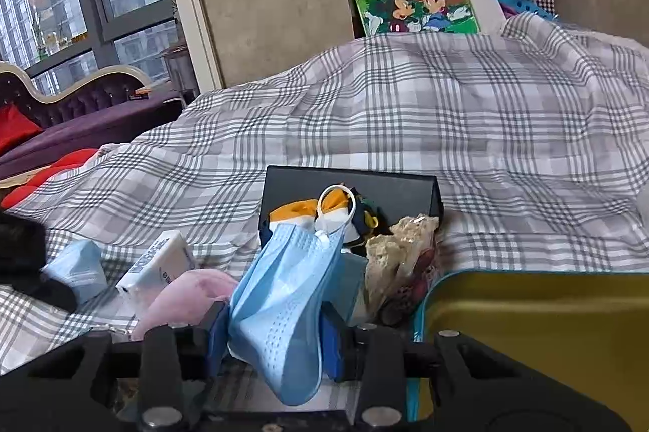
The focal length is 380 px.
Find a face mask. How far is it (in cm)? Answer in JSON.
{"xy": [277, 300], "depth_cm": 12.6}
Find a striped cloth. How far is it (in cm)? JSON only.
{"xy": [536, 124], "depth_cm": 41.0}
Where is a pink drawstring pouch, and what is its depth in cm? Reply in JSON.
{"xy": [184, 300], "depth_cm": 23.5}
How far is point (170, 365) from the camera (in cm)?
7.2
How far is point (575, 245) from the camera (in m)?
0.244
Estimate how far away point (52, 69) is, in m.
1.969
